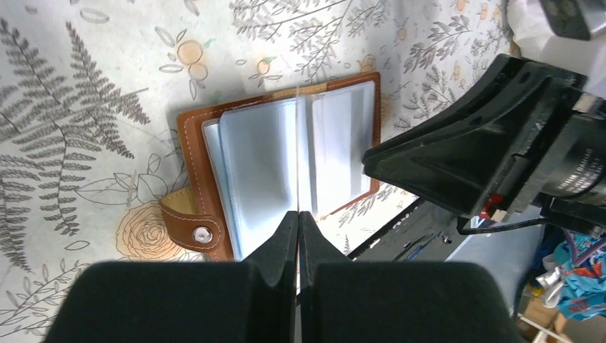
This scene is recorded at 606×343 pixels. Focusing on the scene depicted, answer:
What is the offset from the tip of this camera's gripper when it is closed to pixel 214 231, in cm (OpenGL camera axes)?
(-4.2, -0.9, -0.2)

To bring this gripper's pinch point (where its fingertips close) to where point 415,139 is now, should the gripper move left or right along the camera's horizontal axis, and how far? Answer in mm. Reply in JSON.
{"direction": "right", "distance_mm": 78}

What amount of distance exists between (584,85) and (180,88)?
0.219 m

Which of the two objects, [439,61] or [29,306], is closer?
[29,306]

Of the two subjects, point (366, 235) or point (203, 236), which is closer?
point (203, 236)

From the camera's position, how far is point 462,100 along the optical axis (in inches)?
8.68

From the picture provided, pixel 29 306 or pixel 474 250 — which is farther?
pixel 474 250

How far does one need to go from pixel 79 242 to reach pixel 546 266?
89.9 centimetres

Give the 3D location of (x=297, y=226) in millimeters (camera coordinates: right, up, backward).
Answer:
(-3, -20, -118)

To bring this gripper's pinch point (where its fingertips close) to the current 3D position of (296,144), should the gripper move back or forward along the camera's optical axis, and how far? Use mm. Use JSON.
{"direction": "forward", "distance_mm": 51}

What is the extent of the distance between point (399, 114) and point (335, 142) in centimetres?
8.8

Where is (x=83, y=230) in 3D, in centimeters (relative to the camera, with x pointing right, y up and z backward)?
(-10.7, -2.7, -14.8)

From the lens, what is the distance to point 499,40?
0.346 meters

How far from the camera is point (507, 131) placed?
0.183 metres

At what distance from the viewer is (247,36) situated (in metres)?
0.171

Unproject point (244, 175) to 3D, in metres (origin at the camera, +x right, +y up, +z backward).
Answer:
(-0.035, 0.000, -0.181)

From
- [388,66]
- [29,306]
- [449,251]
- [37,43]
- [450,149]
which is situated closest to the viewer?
[37,43]

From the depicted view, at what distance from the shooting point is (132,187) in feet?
0.512

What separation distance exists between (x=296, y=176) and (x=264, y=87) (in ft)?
0.200

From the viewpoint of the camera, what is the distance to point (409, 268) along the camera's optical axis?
34 mm

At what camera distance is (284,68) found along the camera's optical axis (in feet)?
0.625

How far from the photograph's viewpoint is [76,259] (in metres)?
0.149

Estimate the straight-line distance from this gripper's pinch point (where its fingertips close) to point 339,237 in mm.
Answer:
129

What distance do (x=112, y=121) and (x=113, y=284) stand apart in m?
0.136

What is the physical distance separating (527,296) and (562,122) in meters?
0.767

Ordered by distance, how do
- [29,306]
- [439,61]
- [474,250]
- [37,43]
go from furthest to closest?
[474,250]
[439,61]
[29,306]
[37,43]

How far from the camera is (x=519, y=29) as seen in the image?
336 millimetres
